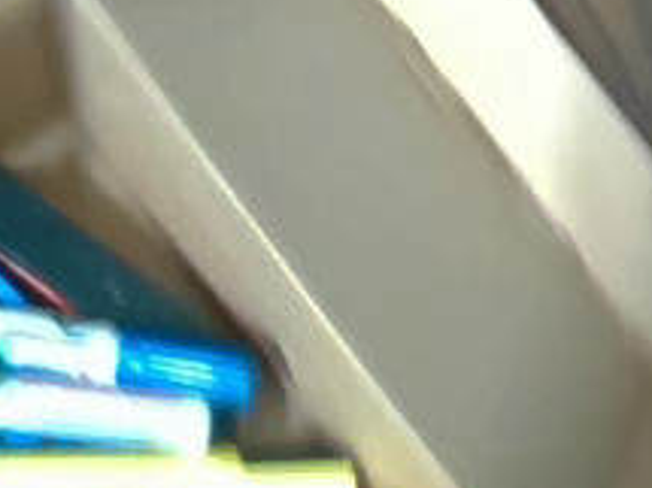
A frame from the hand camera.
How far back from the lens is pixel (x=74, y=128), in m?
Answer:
About 0.322 metres from the camera.
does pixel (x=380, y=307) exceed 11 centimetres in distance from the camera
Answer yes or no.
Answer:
Yes.
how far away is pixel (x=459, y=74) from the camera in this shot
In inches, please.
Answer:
Around 13.4 inches.
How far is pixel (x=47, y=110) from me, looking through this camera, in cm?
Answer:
Approximately 30.9 centimetres.
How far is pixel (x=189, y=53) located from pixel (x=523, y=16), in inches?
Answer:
Approximately 5.1 inches.
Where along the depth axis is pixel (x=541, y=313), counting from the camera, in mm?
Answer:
Maybe 304 millimetres.
